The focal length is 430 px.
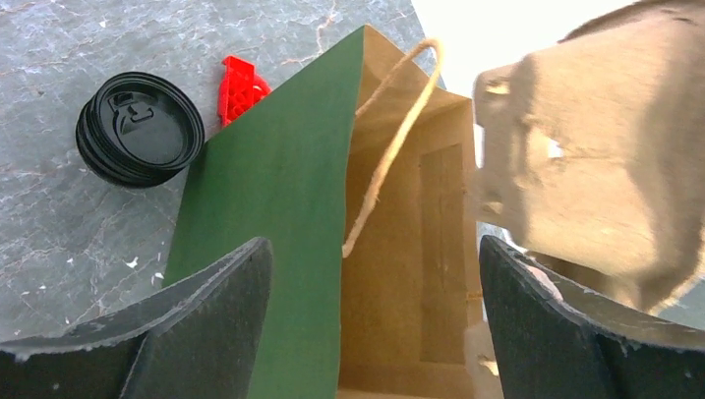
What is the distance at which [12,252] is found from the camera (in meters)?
0.34

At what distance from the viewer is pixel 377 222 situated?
1.159ft

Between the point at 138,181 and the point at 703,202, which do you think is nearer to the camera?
the point at 703,202

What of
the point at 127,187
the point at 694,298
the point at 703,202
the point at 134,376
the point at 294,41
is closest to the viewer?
the point at 134,376

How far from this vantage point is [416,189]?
1.071ft

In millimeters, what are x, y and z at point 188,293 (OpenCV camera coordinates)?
(-36, 21, 97)

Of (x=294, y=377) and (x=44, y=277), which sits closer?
(x=294, y=377)

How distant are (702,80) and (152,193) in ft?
1.38

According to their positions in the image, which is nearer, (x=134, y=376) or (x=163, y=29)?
(x=134, y=376)

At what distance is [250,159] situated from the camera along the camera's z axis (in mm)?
317

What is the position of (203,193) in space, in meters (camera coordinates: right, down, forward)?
(-0.132, -0.006, 0.386)

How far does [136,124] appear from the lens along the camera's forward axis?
374 mm

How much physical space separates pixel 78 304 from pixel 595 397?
39.7cm

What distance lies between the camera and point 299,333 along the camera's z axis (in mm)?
210

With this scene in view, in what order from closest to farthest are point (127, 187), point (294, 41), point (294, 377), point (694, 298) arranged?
point (694, 298) → point (294, 377) → point (127, 187) → point (294, 41)

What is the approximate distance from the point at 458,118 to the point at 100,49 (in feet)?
1.13

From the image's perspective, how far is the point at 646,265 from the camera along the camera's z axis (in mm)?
116

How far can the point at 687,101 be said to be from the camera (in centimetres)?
10.4

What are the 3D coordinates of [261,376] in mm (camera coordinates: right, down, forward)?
(-47, 93, 226)

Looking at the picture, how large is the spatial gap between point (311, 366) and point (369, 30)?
184 millimetres

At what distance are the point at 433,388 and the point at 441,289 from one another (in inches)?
2.48

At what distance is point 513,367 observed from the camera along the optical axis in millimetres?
108

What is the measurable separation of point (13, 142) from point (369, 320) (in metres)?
0.32
